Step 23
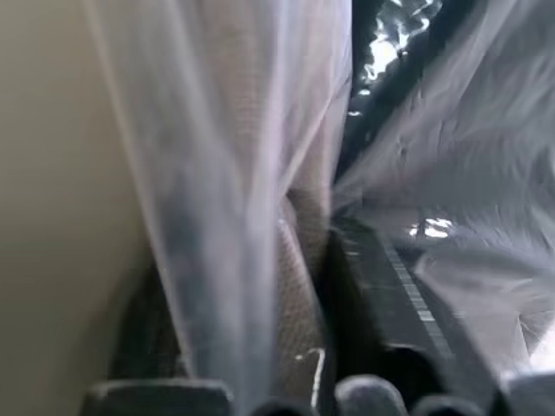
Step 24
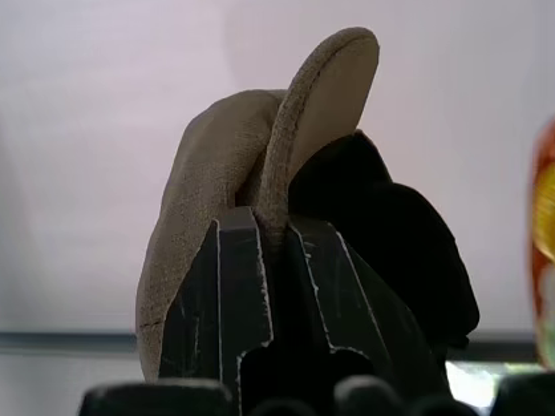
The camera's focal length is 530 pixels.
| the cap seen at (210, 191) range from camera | 12.8 cm. |
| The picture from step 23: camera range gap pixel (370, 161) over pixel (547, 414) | 5.1 cm. |
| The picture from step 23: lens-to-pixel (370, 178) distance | 10.7 cm. |
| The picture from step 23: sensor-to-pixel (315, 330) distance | 7.3 cm. |
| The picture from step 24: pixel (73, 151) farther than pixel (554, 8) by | 23.0 cm. |
